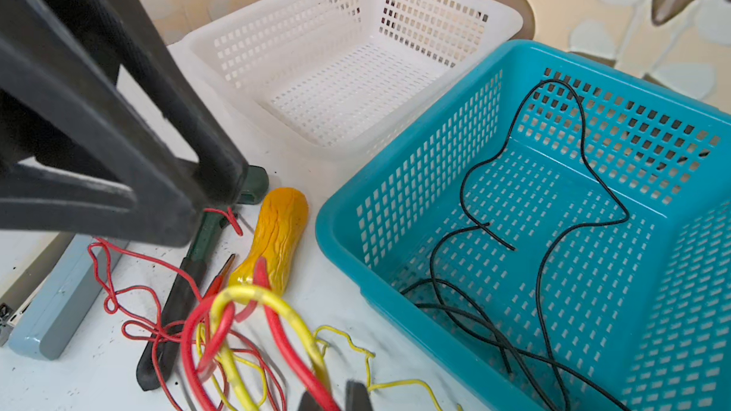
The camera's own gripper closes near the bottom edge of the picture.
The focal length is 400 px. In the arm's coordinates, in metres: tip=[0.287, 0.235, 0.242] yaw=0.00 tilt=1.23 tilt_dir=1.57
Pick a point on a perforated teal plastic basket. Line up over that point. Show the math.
Perforated teal plastic basket: pixel (664, 287)
Going straight down, the gripper lands at: (327, 409)
Offset right in the image ≈ 0.298 m
Offset up in the image ≈ 0.149 m
Image right, in the arm's axes = (cos(yaw), sin(yaw)) = (cos(0.00), sin(0.00)) = (1.000, 0.000)
Image up, in the arm's axes = (-sin(yaw), cos(yaw)) = (0.000, 1.000)
Move = offset right × image right + offset up × image up = 0.298 × (1.000, 0.000) + 0.149 × (0.000, 1.000) = (0.298, 0.149) m
Goal = tip + move = (0.287, 0.235) + (0.298, 0.149) = (0.585, 0.384) m
Distance to move = √(0.298² + 0.149²) = 0.333 m
Lined up before moving (within 0.02 m)? 0.333 ≥ 0.02, so no
